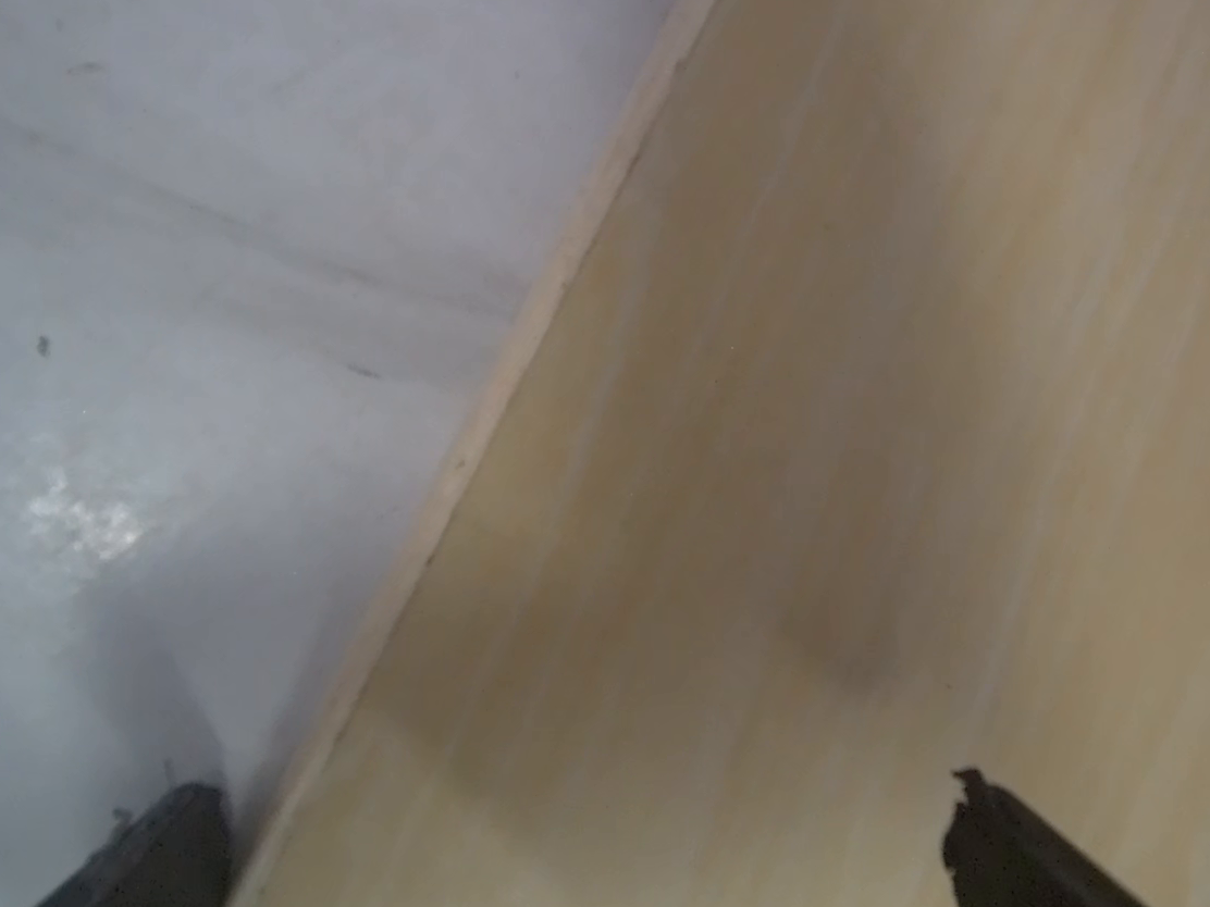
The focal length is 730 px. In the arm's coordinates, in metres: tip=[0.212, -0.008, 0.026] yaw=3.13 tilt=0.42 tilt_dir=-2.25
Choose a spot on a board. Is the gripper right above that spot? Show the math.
Board: pixel (1072, 415)
Spot straight below the gripper: (589, 787)
Error right in the picture ~ 0.076 m
Error up in the picture ~ 0.047 m
Picture right, in the arm's axes = (cos(yaw), sin(yaw)) = (cos(3.13), sin(3.13)) = (-1.000, 0.012)
Picture up, in the arm's axes = (-sin(yaw), cos(yaw)) = (-0.012, -1.000)
Move = error right * picture right + error up * picture up = 0.076 * (-1.000, 0.012) + 0.047 * (-0.012, -1.000) = (-0.077, -0.046) m
Target = tip + move = (0.212, -0.008) + (-0.077, -0.046) = (0.135, -0.054) m
Length of the move = sqrt((-0.077)**2 + (-0.046)**2) = 0.090 m
Lined up (within 0.02 m)? 0.090 >= 0.02, so no
